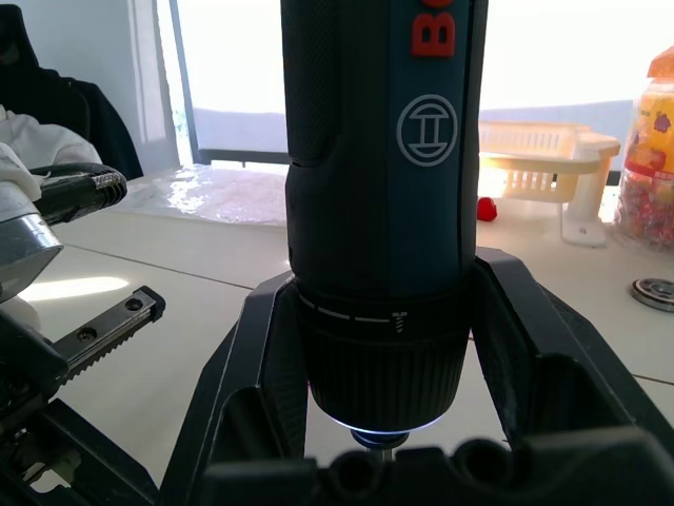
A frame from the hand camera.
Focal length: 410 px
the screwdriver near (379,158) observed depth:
6.8 centimeters.
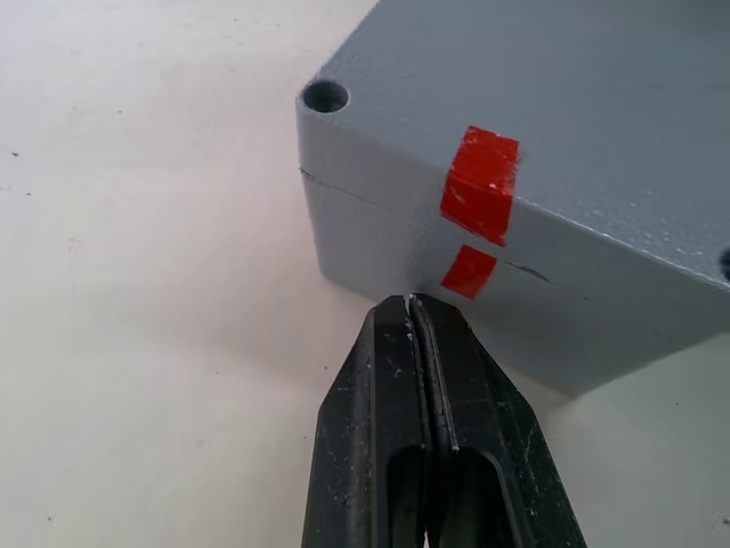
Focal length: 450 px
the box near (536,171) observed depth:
6.7 centimeters.
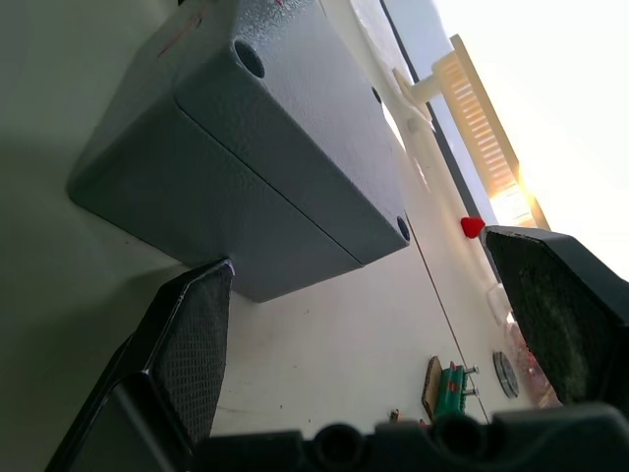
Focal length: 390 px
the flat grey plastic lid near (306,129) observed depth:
7.3 centimeters.
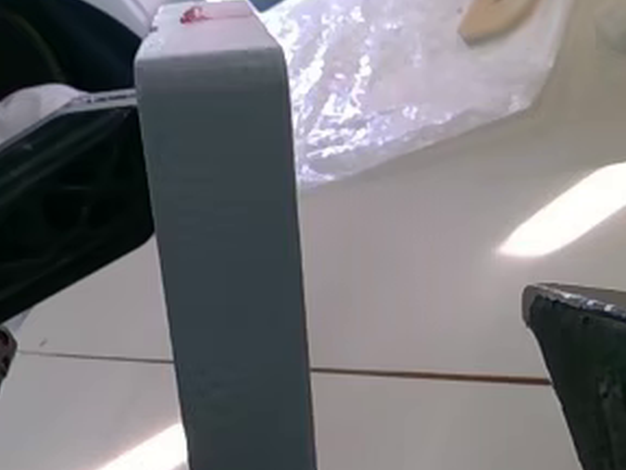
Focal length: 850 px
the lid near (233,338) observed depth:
10.1 centimeters.
